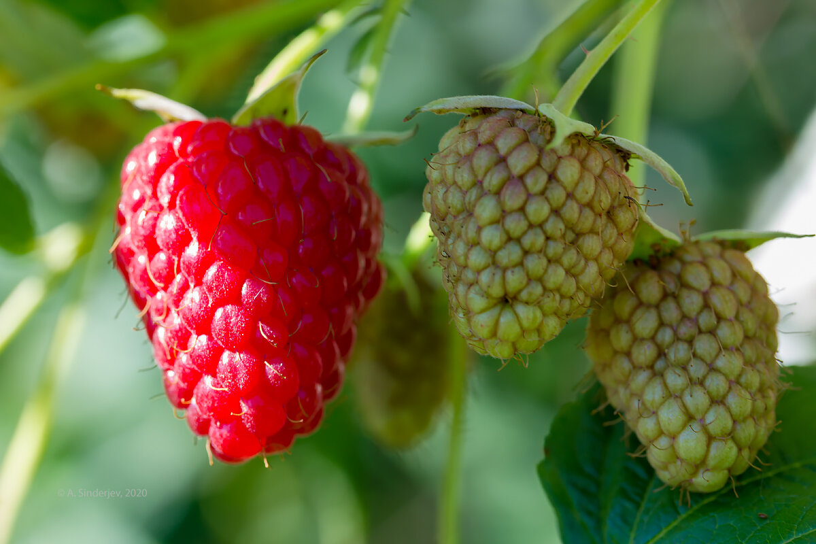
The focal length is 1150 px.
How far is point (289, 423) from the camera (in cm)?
8.9
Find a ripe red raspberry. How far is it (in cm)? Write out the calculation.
Pixel: (249, 273)
Edges: (232, 126), (264, 451)
Size in the image = sqrt((264 - 232)^2 + (451 - 126)^2) = 327 px
Physical size: about 2.5 cm
Distance from the camera = focal length * physical size / size in the image = 1150 * 2.5 / 327 = 8.8 cm
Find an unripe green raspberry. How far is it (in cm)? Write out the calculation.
Pixel: (691, 361)
Edges: (676, 249), (708, 491)
Size in the image = sqrt((708 - 676)^2 + (491 - 249)^2) = 244 px
Physical size: about 1.8 cm
Distance from the camera = focal length * physical size / size in the image = 1150 * 1.8 / 244 = 8.5 cm
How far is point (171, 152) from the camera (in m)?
0.091
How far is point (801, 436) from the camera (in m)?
0.091
